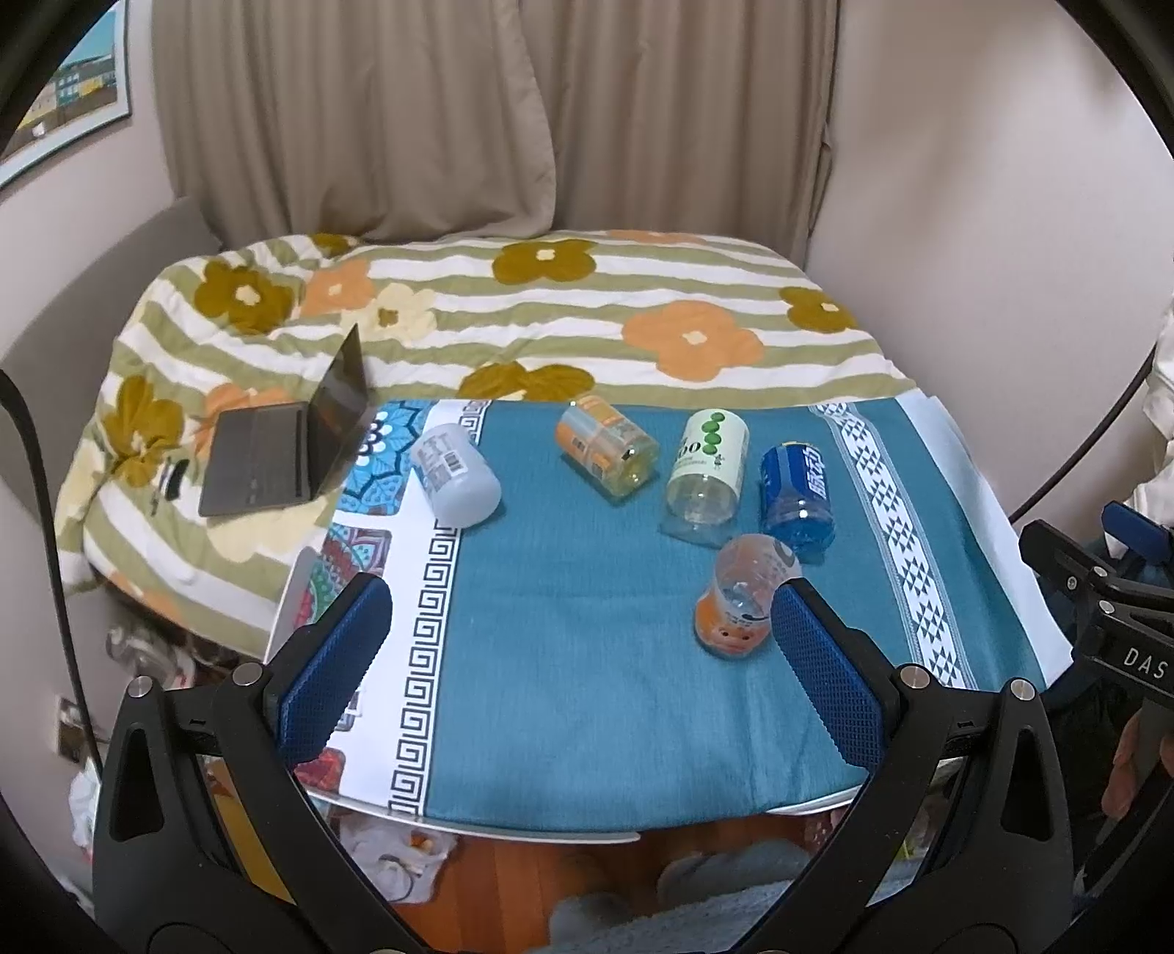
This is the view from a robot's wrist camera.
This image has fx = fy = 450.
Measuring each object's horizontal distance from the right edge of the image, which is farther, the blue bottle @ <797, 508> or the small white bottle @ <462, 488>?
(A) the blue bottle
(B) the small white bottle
(B) the small white bottle

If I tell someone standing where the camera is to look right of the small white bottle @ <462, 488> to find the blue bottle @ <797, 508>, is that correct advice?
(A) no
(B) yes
(B) yes

